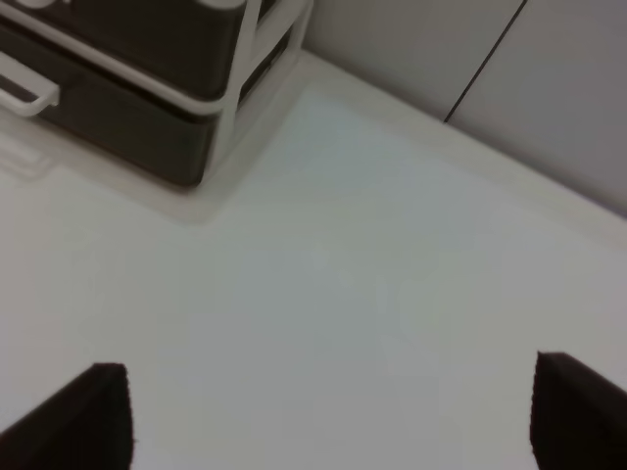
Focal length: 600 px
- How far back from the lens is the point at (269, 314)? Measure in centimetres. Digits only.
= 46.8
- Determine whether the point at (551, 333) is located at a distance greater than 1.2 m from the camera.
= no
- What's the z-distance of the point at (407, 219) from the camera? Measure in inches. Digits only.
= 22.1
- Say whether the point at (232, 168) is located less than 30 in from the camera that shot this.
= yes
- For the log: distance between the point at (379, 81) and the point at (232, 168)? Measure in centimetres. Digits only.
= 21.7
